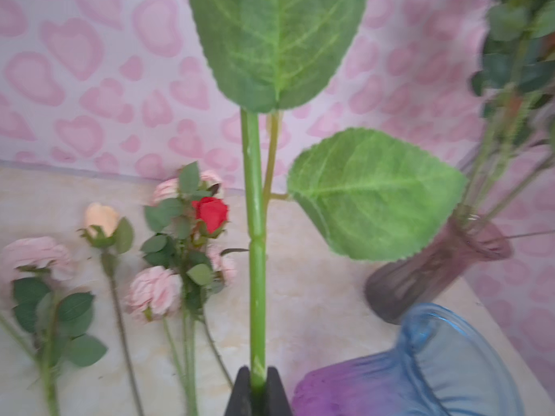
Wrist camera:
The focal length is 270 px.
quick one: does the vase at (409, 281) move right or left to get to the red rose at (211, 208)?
left
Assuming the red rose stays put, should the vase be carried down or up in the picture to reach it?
up
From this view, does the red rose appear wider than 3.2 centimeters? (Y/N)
Y.
